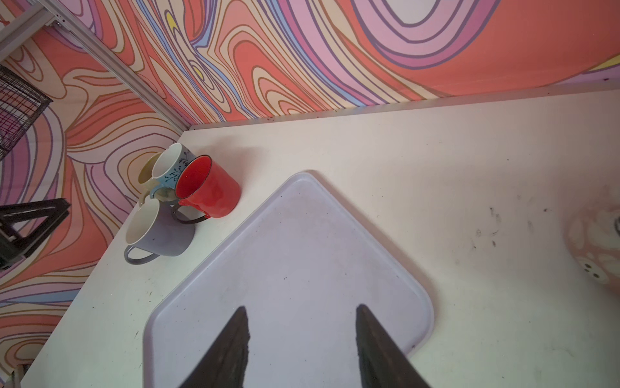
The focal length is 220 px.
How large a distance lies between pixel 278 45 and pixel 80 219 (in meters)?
0.689

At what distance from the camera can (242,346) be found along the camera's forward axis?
8.2 centimetres

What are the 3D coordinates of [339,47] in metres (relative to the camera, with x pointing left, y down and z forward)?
(-0.068, -0.222, 0.352)

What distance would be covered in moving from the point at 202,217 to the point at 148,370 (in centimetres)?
23.5

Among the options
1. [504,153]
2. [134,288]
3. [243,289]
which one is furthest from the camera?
[134,288]

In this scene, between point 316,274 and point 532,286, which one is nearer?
point 532,286

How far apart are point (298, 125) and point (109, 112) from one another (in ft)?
1.906

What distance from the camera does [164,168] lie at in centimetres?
44.2

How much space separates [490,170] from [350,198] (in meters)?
0.163

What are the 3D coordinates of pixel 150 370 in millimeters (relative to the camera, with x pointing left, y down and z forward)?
(226, 256, 334)

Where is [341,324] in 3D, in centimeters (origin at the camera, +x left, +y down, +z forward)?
(-4.9, 13.8, 24.2)

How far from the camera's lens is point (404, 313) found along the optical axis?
220mm

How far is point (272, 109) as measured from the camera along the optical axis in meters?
0.537

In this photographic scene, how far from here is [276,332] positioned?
0.893ft

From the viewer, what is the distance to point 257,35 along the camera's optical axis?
0.394 metres

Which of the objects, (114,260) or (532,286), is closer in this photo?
(532,286)

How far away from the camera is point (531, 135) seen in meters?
0.245

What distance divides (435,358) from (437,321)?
0.029 metres

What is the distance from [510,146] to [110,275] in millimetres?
792

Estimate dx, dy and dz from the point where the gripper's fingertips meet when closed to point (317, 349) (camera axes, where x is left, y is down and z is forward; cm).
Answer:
(-2.4, 11.3, 14.7)

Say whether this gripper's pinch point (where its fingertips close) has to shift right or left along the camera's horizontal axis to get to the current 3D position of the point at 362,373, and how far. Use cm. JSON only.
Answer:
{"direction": "right", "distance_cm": 2.7}

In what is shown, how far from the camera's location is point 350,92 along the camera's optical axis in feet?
1.348

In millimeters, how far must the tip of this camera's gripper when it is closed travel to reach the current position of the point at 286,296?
210

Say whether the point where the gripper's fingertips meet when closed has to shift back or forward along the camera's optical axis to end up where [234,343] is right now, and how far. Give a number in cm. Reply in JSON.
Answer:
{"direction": "back", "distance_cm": 2.1}

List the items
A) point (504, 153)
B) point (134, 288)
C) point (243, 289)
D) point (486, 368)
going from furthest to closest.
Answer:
1. point (134, 288)
2. point (243, 289)
3. point (504, 153)
4. point (486, 368)

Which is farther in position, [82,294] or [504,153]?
[82,294]

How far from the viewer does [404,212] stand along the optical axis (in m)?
0.270
